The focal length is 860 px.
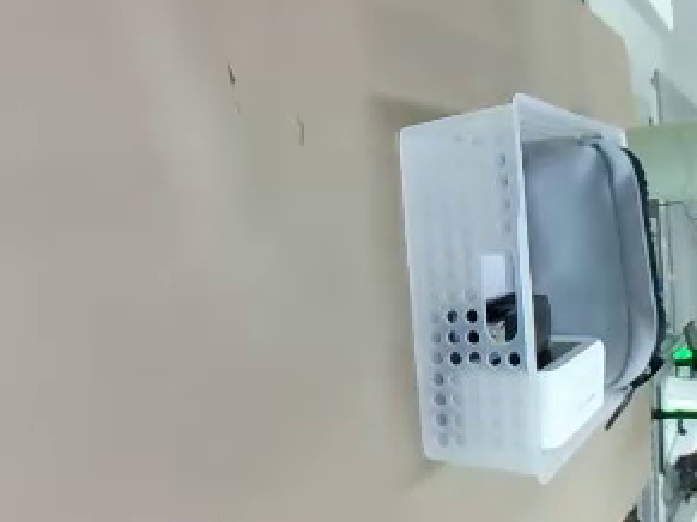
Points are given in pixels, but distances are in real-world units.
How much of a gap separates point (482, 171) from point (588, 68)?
1.681 feet

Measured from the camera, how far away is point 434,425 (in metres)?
0.49

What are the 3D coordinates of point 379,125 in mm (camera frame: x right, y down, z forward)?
(17, -75, 475)

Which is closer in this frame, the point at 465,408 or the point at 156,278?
the point at 156,278

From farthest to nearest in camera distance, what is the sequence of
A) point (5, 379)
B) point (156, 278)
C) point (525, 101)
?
point (525, 101) → point (156, 278) → point (5, 379)

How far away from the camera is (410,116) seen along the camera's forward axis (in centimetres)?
51.2

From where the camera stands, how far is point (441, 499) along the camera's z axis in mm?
514

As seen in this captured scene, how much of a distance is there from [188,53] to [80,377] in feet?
0.45

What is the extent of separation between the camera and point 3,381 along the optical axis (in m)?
0.25

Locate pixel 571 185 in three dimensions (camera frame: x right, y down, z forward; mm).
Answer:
(166, -58, 630)

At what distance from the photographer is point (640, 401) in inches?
41.91

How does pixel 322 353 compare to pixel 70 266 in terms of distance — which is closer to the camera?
pixel 70 266

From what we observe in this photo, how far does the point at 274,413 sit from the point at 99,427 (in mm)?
104

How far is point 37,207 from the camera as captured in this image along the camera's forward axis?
268mm

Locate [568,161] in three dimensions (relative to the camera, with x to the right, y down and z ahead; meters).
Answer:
(0.164, -0.076, 0.629)

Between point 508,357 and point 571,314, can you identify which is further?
point 571,314

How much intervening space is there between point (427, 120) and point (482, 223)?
0.306 feet

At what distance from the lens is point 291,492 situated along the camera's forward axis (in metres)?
0.38

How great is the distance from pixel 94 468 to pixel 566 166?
45.2cm

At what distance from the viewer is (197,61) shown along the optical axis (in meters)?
0.34

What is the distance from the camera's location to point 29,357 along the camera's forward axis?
262 mm

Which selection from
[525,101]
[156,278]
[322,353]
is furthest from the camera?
[525,101]

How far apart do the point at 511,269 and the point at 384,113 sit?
0.367 feet
